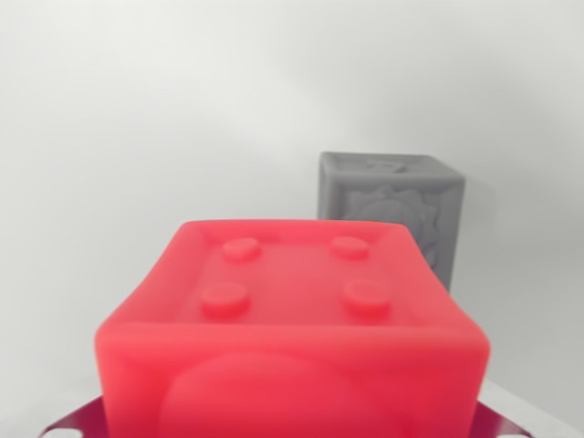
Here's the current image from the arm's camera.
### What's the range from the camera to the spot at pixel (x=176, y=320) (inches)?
Approx. 2.7 in.

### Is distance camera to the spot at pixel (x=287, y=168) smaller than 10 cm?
No.

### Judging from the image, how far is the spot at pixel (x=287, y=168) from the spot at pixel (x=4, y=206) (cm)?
Approx. 14.7 cm.

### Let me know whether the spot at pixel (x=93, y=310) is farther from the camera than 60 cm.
No.

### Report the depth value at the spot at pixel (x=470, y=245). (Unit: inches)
Approx. 9.6 in.

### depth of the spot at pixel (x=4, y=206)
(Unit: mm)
Approx. 239 mm.

